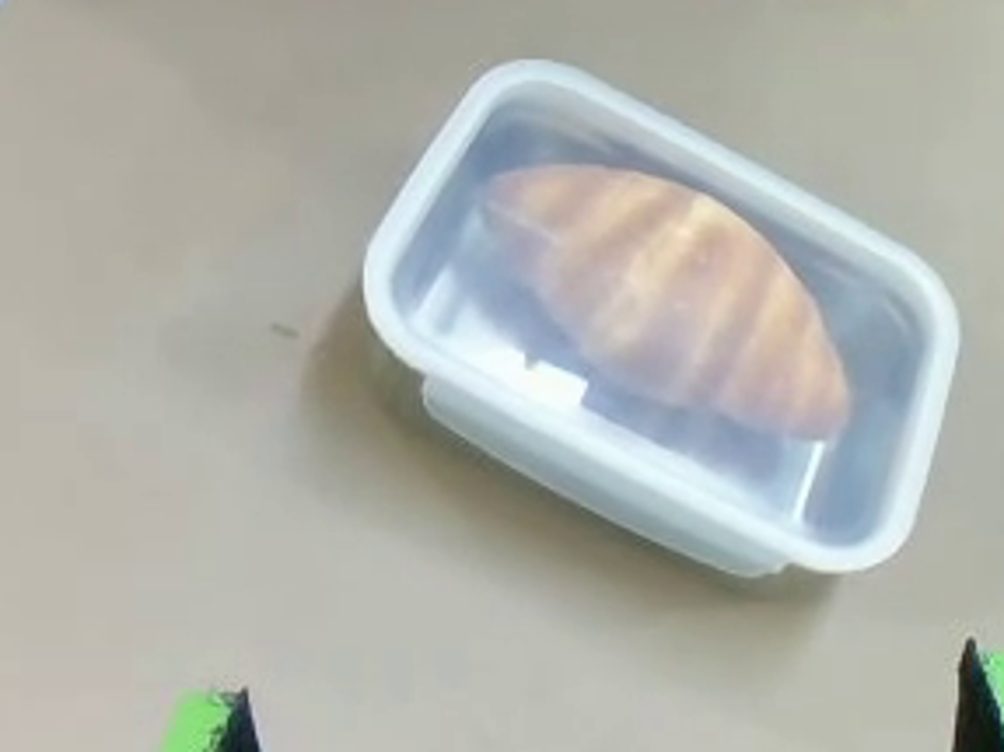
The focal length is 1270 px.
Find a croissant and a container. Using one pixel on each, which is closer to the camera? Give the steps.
Croissant: at (645, 274), depth ≈ 42.1 cm
Container: at (739, 494), depth ≈ 38.3 cm
Compare the depths: 38.3 < 42.1
Closer: container
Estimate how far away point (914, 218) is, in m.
0.541
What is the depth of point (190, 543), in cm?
37.8
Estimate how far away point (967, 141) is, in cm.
57.7
